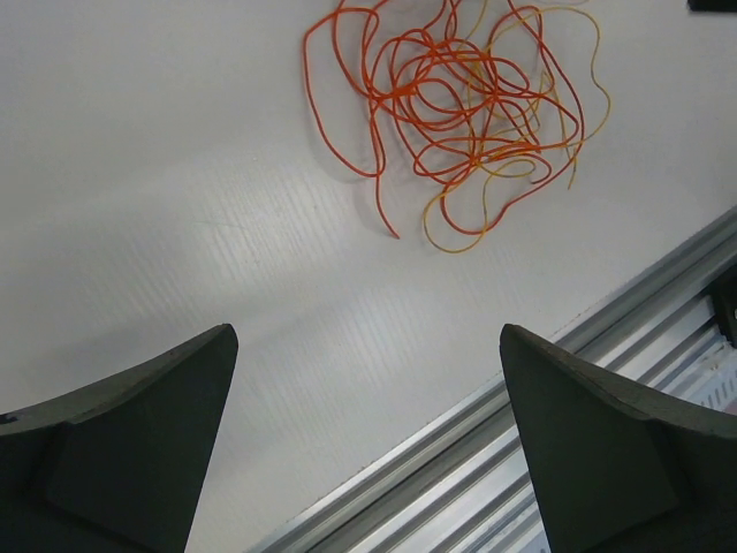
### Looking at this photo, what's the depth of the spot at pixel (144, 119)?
22.4 cm

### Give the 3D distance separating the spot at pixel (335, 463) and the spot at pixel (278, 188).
16.4 cm

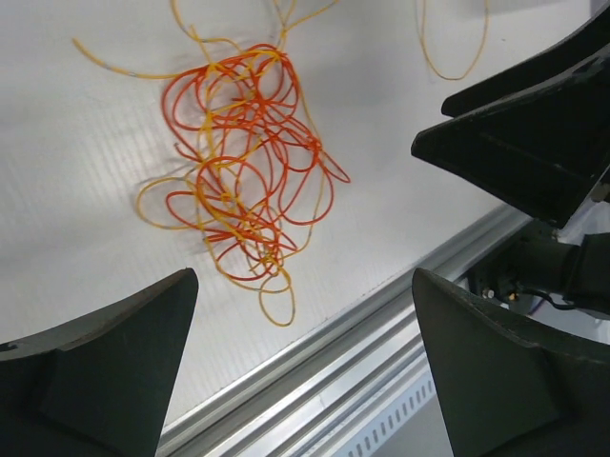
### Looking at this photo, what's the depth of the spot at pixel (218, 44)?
24.3 cm

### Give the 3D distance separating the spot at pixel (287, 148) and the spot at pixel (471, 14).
26.2 cm

